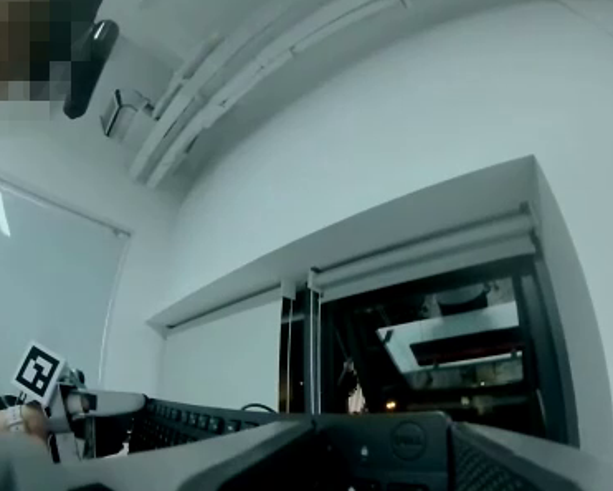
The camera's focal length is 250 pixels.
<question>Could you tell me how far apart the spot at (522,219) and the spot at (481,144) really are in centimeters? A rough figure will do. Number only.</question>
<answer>22</answer>
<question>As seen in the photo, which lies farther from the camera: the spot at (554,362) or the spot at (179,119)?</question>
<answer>spot at (179,119)</answer>
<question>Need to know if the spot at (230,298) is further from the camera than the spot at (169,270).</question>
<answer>no</answer>
